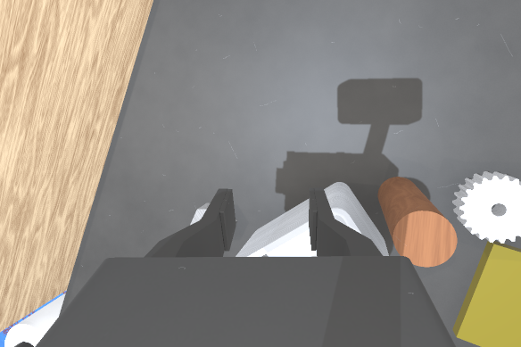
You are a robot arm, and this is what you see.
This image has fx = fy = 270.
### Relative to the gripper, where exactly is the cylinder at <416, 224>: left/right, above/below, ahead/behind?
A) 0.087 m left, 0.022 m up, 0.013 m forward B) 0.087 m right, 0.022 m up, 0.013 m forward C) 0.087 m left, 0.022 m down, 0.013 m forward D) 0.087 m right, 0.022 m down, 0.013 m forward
D)

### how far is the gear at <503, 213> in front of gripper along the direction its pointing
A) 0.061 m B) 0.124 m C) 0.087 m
A)

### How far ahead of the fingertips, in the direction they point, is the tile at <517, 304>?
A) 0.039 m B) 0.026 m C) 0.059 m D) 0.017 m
A)

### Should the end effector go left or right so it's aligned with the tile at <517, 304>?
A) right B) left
A)

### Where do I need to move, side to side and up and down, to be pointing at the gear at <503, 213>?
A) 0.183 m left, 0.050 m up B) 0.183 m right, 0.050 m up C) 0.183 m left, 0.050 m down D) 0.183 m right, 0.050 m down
D)

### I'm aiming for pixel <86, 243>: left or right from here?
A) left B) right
A)

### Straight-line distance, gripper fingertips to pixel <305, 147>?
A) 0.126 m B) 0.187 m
A)

